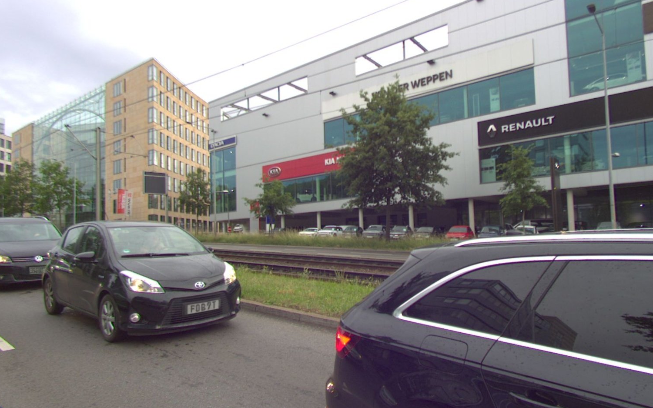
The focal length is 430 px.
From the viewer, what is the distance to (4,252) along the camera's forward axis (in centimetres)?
989

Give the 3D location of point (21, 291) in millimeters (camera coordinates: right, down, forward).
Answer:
(-6676, 1877, 9935)

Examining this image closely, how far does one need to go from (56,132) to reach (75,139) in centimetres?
189

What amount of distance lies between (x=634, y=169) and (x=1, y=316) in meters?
33.7

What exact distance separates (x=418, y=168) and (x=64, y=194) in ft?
206

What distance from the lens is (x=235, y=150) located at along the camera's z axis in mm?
58778

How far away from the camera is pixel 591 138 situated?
30222 millimetres

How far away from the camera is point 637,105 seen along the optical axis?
28.2 metres

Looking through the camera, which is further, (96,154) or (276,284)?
(96,154)

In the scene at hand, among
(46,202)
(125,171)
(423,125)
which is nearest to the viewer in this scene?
(423,125)

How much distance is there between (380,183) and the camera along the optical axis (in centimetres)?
2992

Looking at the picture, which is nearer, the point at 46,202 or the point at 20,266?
the point at 20,266

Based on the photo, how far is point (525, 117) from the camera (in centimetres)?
3322

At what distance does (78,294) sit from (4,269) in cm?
463

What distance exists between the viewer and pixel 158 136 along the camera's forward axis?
74.5 metres

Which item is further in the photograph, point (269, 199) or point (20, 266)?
point (269, 199)

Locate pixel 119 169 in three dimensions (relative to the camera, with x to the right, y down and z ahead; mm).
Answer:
(-36622, -5922, 79765)

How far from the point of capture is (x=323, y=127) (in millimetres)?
48248

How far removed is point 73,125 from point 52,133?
2.86m

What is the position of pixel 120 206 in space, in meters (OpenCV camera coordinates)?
(-33.20, 0.49, 72.50)

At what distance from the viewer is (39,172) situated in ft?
220

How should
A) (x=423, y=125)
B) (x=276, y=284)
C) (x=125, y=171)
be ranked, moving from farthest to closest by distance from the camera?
(x=125, y=171) > (x=423, y=125) > (x=276, y=284)

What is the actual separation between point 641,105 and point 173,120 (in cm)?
7242
